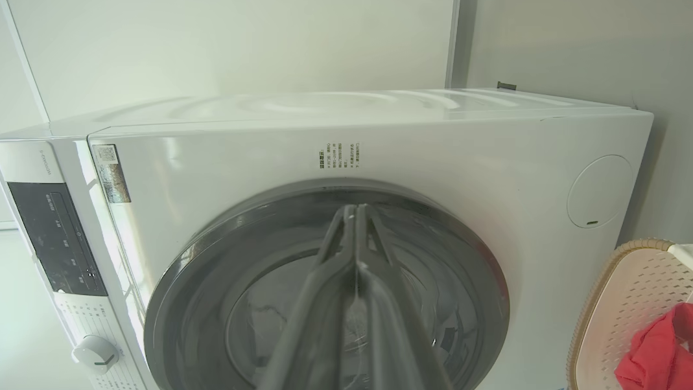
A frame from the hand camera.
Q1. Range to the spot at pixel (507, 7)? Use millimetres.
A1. 760 mm

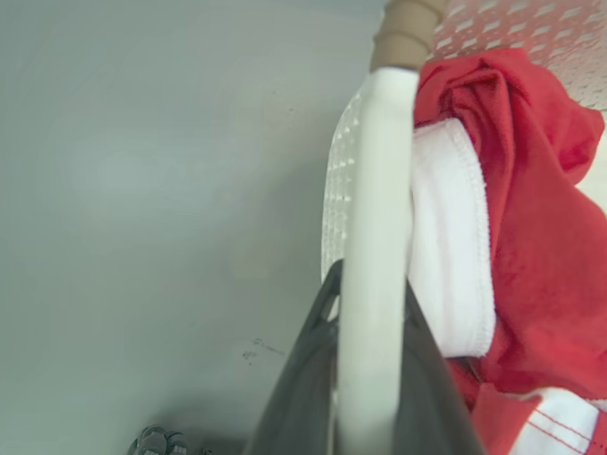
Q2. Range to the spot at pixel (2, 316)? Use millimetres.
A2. 347 mm

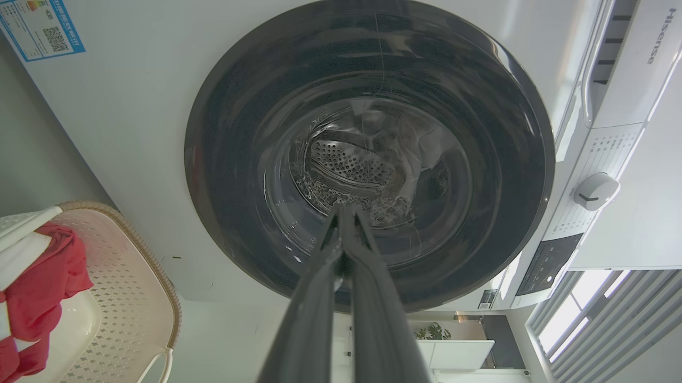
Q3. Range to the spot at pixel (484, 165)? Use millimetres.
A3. 298 mm

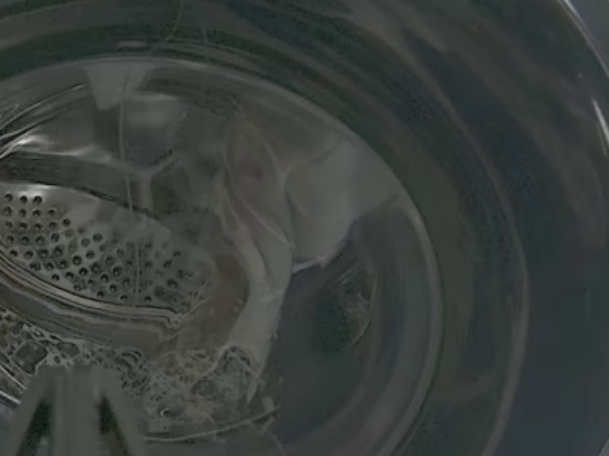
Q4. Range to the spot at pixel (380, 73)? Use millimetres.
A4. 299 mm

